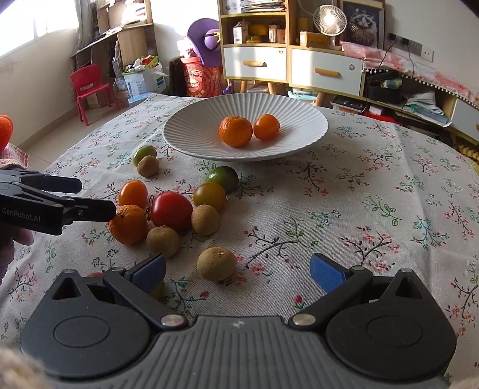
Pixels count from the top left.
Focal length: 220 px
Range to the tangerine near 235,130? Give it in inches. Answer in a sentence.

Looking through the camera, the tangerine near 235,130 is about 10.1 in away.

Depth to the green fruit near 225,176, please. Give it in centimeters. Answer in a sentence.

The green fruit near 225,176 has a depth from the camera of 21.2 cm.

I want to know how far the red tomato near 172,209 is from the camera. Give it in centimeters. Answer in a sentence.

Relative to the camera, the red tomato near 172,209 sits at a depth of 17.9 cm.

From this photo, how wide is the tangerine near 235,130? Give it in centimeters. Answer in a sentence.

A gripper closing on the tangerine near 235,130 needs an opening of about 4.2 cm.

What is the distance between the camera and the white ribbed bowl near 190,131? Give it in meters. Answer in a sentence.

In this image, the depth of the white ribbed bowl near 190,131 is roughly 0.278 m.

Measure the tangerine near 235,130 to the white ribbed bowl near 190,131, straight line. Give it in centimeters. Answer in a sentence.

The real-world distance between the tangerine near 235,130 and the white ribbed bowl near 190,131 is approximately 6.3 cm.

